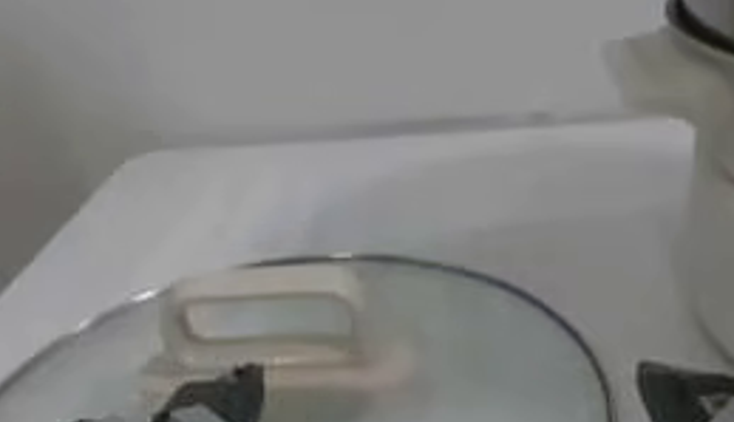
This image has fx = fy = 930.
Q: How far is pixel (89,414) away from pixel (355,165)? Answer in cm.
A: around 30.3 cm
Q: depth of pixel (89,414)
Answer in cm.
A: around 43.5 cm
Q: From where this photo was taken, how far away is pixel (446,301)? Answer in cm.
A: around 48.6 cm
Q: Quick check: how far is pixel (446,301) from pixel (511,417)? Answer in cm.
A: around 9.7 cm
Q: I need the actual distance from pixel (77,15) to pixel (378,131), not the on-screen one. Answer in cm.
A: around 25.3 cm
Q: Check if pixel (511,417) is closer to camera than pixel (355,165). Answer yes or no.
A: yes
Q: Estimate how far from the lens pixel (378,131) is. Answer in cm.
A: around 74.6 cm
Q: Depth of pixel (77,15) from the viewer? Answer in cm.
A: around 73.2 cm
